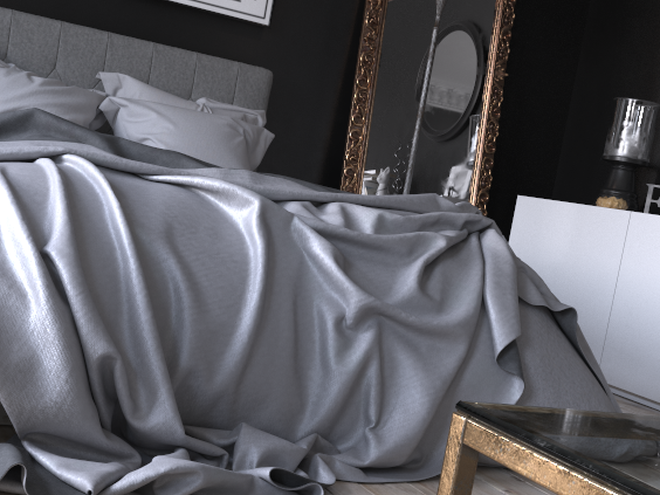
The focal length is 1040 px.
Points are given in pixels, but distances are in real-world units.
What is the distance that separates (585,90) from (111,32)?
2937 mm

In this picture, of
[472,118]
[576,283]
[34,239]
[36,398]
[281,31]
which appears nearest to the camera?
[36,398]

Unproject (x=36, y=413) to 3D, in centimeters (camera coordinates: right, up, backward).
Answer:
(-65, -37, -230)

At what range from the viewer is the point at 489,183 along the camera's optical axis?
6200 millimetres

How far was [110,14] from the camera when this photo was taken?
17.3 feet

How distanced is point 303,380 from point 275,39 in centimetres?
324

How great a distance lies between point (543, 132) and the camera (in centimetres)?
651

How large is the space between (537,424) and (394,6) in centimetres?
520

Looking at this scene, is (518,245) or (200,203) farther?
(518,245)

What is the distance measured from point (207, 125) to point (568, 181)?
8.65 feet

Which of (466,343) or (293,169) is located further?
(293,169)

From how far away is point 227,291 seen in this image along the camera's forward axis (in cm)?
271

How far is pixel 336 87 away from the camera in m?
5.86

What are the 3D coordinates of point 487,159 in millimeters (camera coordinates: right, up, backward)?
(937, 522, -6189)

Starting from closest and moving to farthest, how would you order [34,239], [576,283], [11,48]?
[34,239]
[11,48]
[576,283]

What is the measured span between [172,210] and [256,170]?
2.93 meters

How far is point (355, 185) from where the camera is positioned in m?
5.82

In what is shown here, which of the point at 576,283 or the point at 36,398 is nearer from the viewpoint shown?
the point at 36,398

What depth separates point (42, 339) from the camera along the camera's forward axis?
2352 mm

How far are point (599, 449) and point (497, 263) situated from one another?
2.33 metres

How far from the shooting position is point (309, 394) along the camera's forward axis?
9.16ft

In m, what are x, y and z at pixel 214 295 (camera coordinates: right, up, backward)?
(-0.30, -0.12, -2.68)

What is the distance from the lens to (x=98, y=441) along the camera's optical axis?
2343 millimetres
